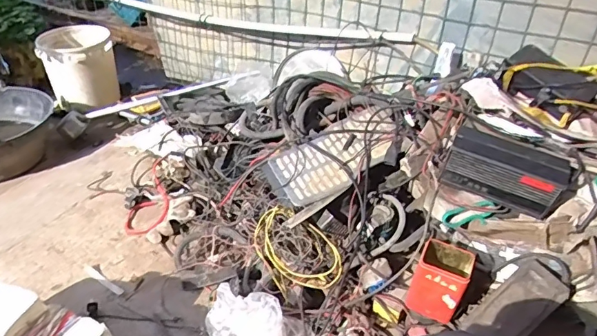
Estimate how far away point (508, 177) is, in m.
0.747
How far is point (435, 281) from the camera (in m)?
0.825
